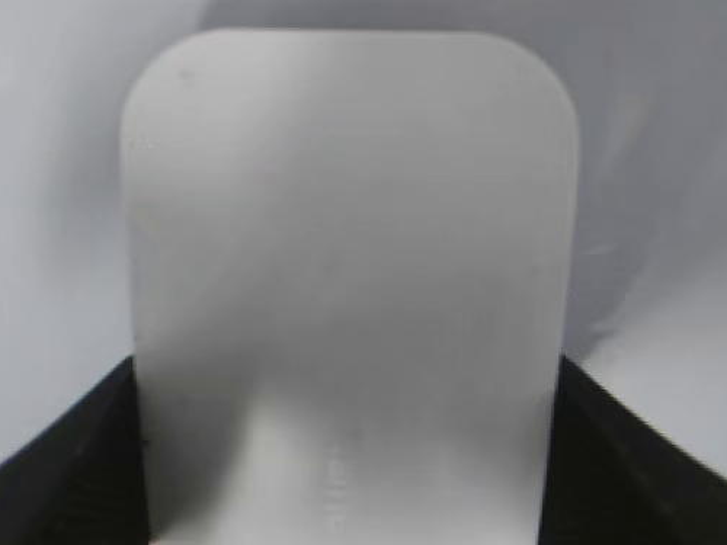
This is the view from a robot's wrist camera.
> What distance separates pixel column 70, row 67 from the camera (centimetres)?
Approx. 13.3 cm
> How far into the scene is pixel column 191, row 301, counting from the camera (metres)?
Approx. 0.100 m
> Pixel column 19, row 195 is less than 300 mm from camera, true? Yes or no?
Yes
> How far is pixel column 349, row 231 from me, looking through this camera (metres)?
Approx. 0.097 m
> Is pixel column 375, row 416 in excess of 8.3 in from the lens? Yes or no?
No
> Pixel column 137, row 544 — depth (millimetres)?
Approx. 103 mm
